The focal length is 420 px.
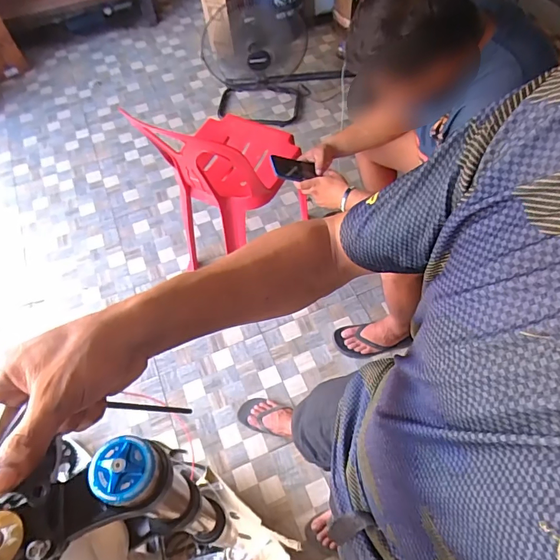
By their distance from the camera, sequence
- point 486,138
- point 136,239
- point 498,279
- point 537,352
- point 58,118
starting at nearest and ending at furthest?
point 537,352
point 498,279
point 486,138
point 136,239
point 58,118

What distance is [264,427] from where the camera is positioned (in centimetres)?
136.1

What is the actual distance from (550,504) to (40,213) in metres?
2.159

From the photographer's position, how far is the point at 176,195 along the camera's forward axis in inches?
76.03

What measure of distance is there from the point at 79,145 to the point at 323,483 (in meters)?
1.962

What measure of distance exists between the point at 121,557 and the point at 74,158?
84.49 inches

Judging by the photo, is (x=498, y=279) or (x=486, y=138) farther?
(x=486, y=138)

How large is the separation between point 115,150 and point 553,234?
222.6 centimetres

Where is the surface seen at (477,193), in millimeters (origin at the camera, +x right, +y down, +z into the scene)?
(127, -56, 272)

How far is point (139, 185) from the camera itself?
6.635ft

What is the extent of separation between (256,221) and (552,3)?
1.229 metres

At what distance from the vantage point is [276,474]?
52.53 inches

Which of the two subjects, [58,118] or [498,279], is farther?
[58,118]

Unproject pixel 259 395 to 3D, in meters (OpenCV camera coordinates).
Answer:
(-0.071, 0.402, 1.458)

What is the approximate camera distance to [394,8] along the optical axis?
72.5 cm

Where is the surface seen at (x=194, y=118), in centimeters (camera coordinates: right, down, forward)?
(-45.7, -86.2, 223.8)

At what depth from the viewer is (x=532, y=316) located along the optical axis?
21.8 centimetres

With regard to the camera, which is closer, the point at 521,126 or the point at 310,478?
the point at 521,126

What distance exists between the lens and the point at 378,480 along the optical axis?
0.421 metres

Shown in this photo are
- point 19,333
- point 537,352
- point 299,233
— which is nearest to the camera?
point 537,352

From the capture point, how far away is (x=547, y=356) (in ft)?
0.677

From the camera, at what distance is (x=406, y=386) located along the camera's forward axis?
0.398m

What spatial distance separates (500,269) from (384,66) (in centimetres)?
65.1
